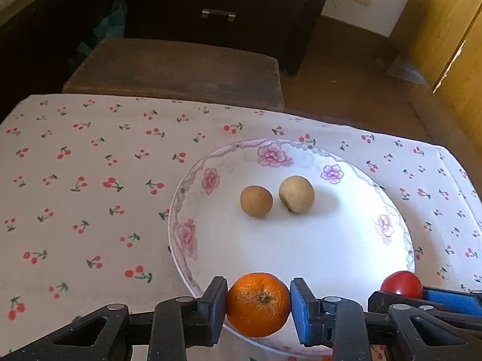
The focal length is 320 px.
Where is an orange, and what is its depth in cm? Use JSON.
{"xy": [259, 301], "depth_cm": 13.7}
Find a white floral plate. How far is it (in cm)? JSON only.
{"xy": [353, 238], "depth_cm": 26.1}
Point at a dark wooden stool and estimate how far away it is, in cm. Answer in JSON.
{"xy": [148, 68], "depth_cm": 36.2}
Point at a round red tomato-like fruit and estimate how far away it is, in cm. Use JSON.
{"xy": [405, 284], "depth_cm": 17.1}
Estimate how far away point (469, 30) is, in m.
0.72
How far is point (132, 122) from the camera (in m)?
0.30
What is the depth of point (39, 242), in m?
0.19
